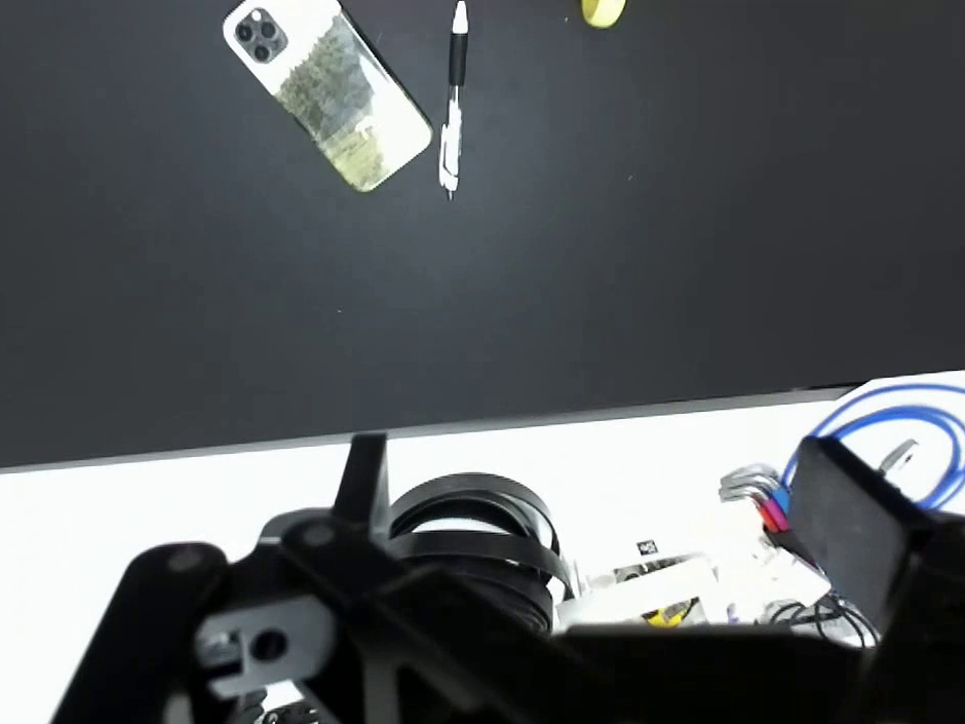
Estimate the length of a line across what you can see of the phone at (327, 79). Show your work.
Real size ≈ 7.1 cm
Opposite edges: (290, 112), (367, 46)
Apparent size = √((367 − 290)² + (112 − 46)²) = 101 px
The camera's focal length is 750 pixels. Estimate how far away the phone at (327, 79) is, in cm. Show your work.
Distance = focal length × real size / apparent size = 750 × 7.1 / 101 = 52.7 cm
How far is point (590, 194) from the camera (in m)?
0.595
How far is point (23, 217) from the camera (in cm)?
56.5
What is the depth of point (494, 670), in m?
0.081
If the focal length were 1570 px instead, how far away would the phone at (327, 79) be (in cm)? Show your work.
Distance = focal length × real size / apparent size = 1570 × 7.1 / 101 = 110.4 cm
